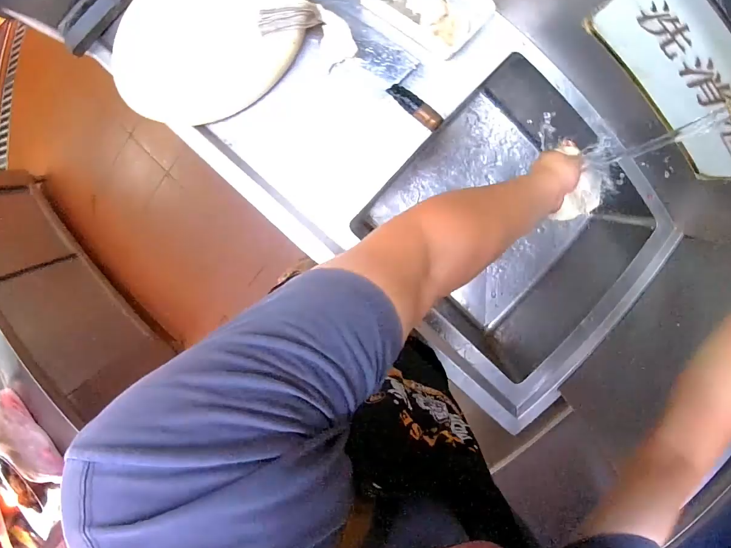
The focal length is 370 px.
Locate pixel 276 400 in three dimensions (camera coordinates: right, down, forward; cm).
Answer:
(-4.1, 5.9, 16.4)

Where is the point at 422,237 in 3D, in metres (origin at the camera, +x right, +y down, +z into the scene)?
(0.048, -0.031, 0.312)

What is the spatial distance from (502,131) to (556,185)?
466mm

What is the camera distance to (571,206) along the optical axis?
51.8cm

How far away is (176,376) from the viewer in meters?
0.152

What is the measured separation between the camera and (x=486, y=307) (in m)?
0.906

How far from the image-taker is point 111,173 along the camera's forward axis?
1.289 m

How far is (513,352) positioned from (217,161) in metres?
0.709

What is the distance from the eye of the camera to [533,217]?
1.324ft

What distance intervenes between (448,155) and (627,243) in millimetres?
472

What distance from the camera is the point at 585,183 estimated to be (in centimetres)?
50.3

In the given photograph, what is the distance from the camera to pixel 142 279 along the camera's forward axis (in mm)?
1499

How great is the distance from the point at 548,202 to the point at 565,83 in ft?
1.017

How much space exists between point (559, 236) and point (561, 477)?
572 mm

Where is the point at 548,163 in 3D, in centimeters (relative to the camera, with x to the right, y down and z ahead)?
(24.0, -14.4, 42.9)

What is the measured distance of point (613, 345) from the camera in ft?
1.940

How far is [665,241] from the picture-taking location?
0.566 meters
